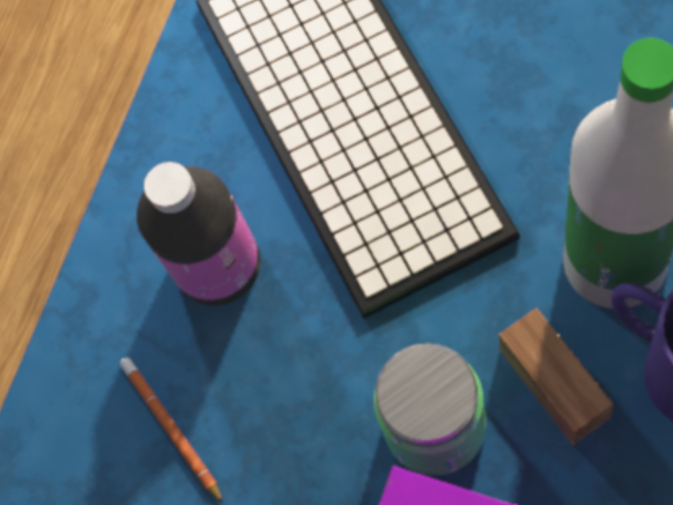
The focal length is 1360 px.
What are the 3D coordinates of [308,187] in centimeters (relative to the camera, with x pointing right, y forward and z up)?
(-2.1, 102.4, 4.9)

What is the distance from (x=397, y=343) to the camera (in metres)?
0.987

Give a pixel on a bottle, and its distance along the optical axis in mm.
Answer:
(629, 179), 785 mm

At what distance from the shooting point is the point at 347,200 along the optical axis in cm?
101.7

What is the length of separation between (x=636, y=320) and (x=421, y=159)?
202 millimetres

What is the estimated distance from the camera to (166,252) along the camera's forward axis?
3.011 feet

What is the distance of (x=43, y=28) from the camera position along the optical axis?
7.090ft

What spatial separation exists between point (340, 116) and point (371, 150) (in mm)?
37

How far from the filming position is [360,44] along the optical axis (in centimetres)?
105.8

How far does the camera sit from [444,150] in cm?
102.0

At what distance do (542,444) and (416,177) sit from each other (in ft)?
0.716

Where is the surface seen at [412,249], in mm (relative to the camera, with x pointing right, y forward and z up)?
(55, 996, 2)

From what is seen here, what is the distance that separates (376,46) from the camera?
105.5cm

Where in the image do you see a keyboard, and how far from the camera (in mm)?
(356, 125), 1037 mm

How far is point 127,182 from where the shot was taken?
3.480 feet

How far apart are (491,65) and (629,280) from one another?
9.02 inches
